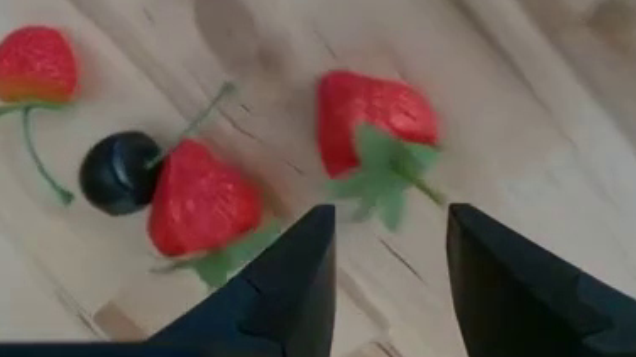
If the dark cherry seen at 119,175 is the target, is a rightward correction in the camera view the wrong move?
yes

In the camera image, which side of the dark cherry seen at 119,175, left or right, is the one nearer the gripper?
right

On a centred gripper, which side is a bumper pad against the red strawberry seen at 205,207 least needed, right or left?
right

